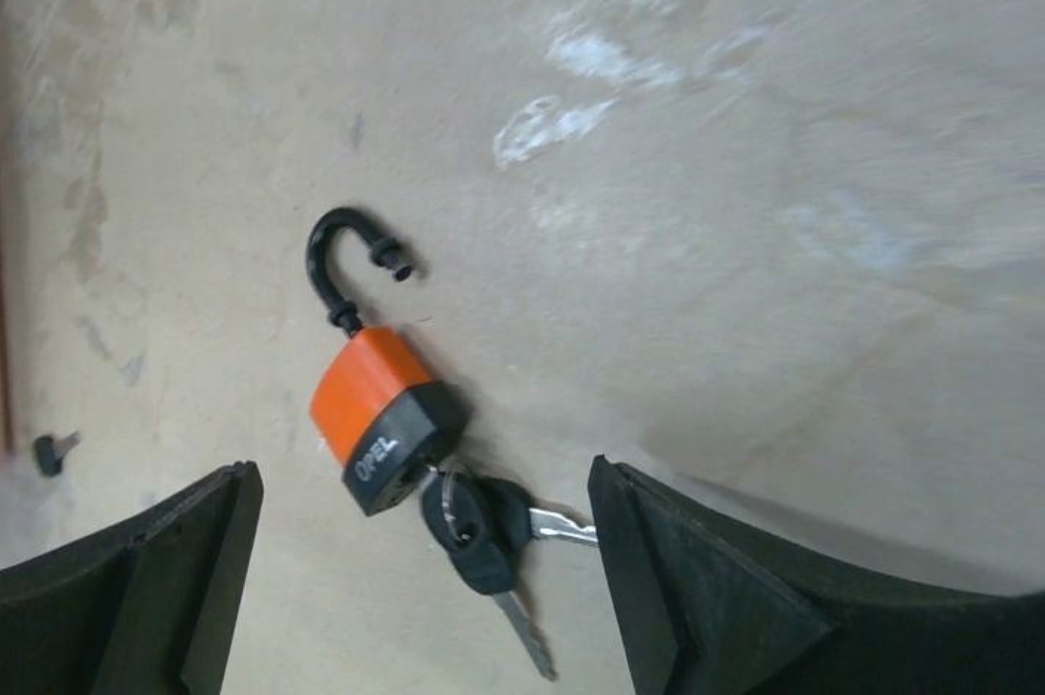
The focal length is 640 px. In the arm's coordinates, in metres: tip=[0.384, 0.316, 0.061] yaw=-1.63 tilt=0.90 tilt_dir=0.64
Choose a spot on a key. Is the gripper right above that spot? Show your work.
Key: at (467, 533)
Going straight down, the gripper lands at: (523, 422)
Gap right in the picture ≈ -0.008 m
Gap up in the picture ≈ -0.031 m
Picture right, in the arm's axes = (cos(yaw), sin(yaw)) = (cos(-1.63), sin(-1.63)) = (-0.059, -0.998)
Picture up, in the arm's axes = (-sin(yaw), cos(yaw)) = (0.998, -0.059)
Move = gap right × picture right + gap up × picture up = -0.008 × (-0.059, -0.998) + (-0.031) × (0.998, -0.059) = (-0.030, 0.010) m
New position = tip + move = (0.384, 0.316) + (-0.030, 0.010) = (0.354, 0.326) m
Length of the move = √((-0.030)² + 0.010²) = 0.032 m
Lined up (within 0.02 m)? 0.032 ≥ 0.02, so no
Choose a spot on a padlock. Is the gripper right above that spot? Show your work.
Padlock: at (389, 415)
Going straight down, the gripper lands at: (523, 422)
Gap right in the picture ≈ -0.030 m
Gap up in the picture ≈ 0.002 m
Picture right, in the arm's axes = (cos(yaw), sin(yaw)) = (cos(-1.63), sin(-1.63)) = (-0.059, -0.998)
Picture up, in the arm's axes = (-sin(yaw), cos(yaw)) = (0.998, -0.059)
Move = gap right × picture right + gap up × picture up = -0.030 × (-0.059, -0.998) + 0.002 × (0.998, -0.059) = (0.004, 0.030) m
New position = tip + move = (0.384, 0.316) + (0.004, 0.030) = (0.388, 0.346) m
Length of the move = √(0.004² + 0.030²) = 0.030 m
Lined up (within 0.02 m)? 0.030 ≥ 0.02, so no
